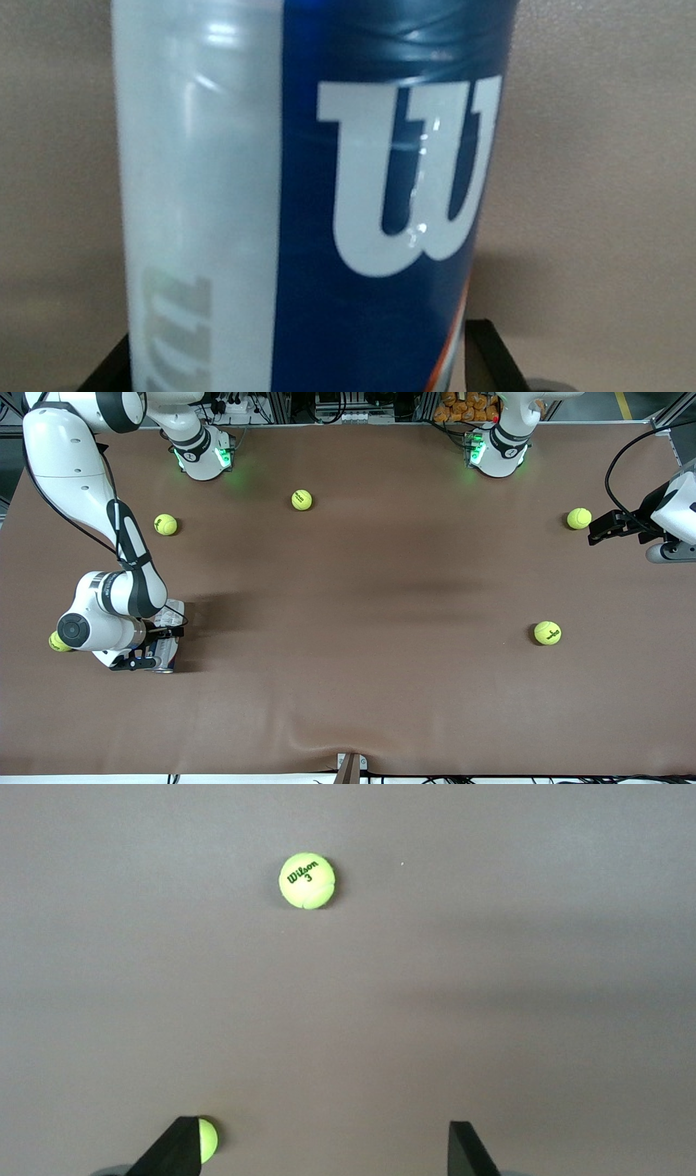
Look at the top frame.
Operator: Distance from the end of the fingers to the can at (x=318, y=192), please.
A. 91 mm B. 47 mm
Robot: A
